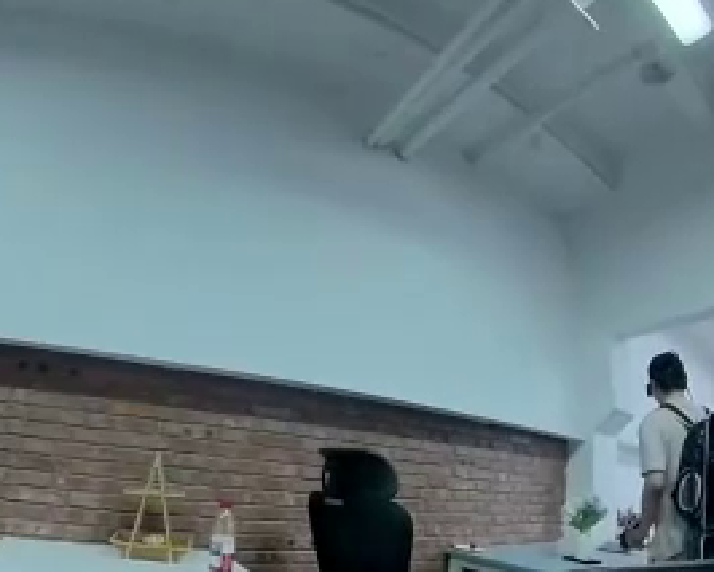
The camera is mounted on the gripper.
Going by depth from the camera, is point (497, 221) the nearer one relative to point (95, 170)?
1. Yes 2. No
2. No
Point (84, 84) — depth?
1. 1.49 m 2. 0.86 m
1. 1.49 m
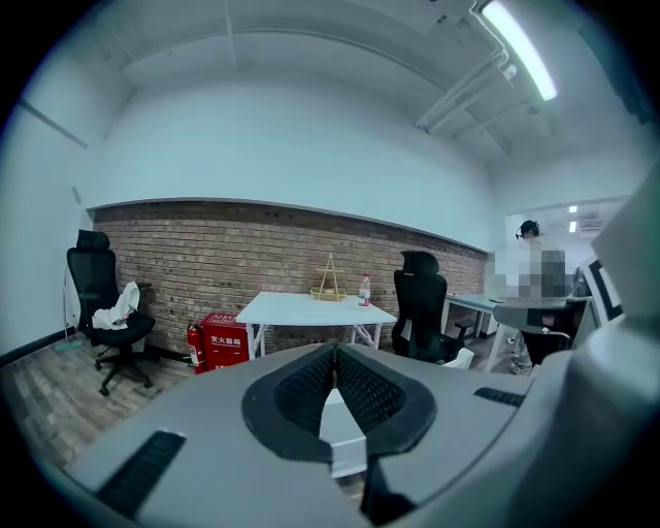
Going by depth from the camera, is point (307, 169) the nearer one relative to the desk near (299, 306)?
1. Yes 2. No
2. No
Point (310, 319) — depth?
1. 0.70 m 2. 0.44 m
1. 0.70 m
